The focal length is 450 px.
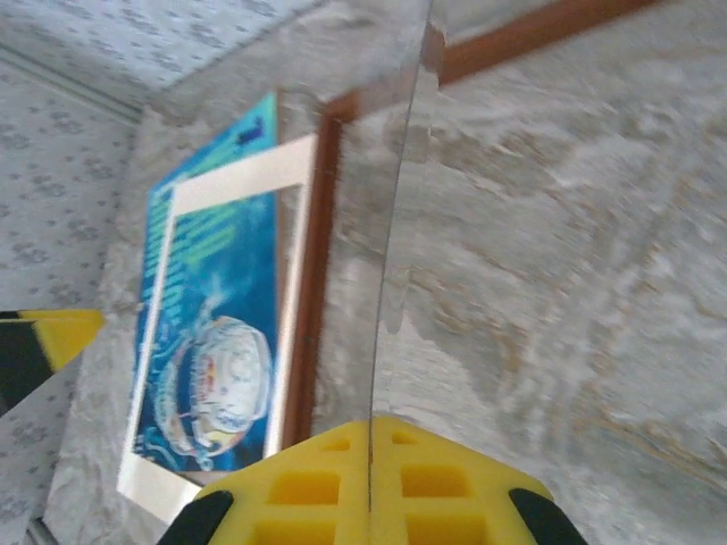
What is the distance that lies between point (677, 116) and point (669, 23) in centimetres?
5.9

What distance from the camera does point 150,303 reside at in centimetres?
59.5

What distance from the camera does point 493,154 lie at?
30.7 centimetres

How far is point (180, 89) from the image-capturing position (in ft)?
2.29

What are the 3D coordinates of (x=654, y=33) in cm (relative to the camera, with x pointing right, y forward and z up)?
(16.8, 25.4, 13.9)

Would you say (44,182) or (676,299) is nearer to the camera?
(676,299)

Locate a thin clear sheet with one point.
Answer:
(392, 261)

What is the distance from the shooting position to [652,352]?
222mm

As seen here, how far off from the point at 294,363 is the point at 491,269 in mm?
180

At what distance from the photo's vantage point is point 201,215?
55.5 cm

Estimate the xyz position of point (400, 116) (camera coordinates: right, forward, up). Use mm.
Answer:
(30, 372, 132)

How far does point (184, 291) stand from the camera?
542 mm

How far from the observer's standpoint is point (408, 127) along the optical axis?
1.164 ft

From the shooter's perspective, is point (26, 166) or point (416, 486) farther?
point (26, 166)

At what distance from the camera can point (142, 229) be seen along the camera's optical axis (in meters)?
0.67

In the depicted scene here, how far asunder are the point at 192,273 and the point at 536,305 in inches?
16.37

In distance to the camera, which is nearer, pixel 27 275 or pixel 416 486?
pixel 416 486

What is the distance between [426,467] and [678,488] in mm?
203
